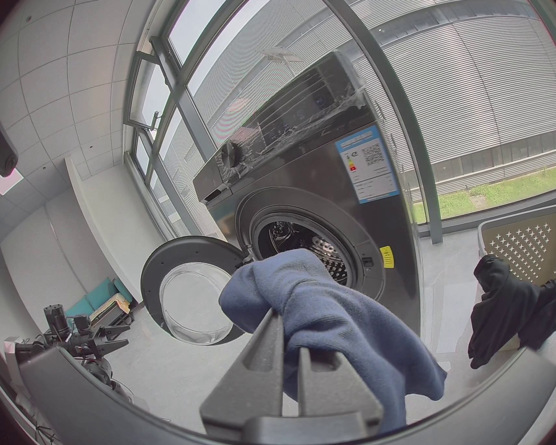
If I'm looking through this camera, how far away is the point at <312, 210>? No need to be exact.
14 in
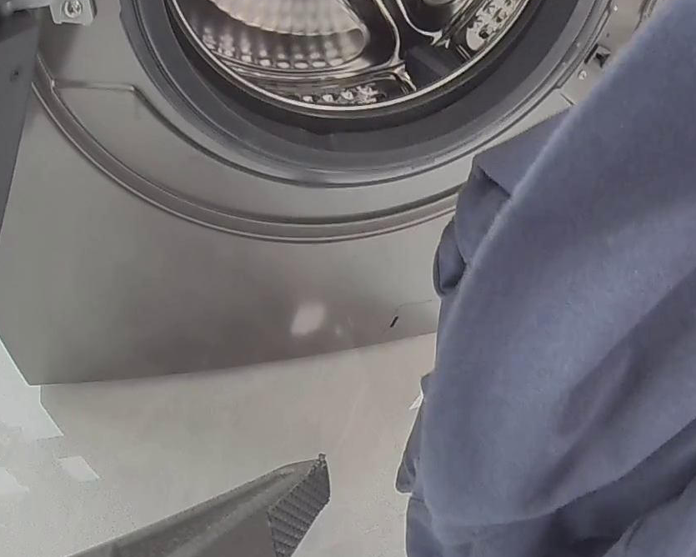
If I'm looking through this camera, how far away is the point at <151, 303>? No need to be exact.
16 in
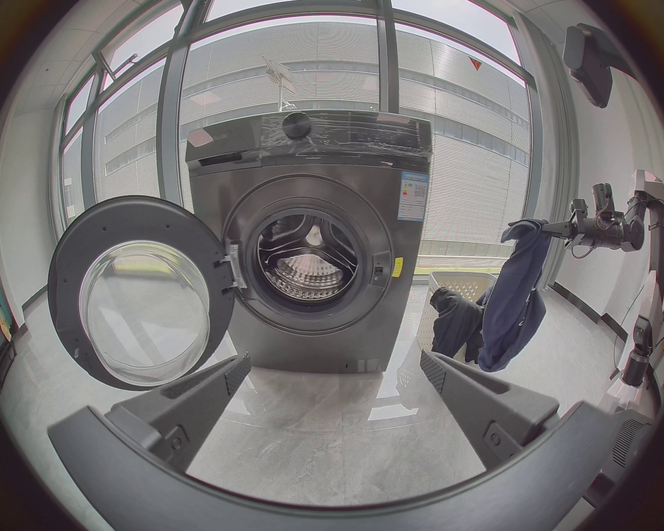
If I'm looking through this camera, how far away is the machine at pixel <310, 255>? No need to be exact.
29 in
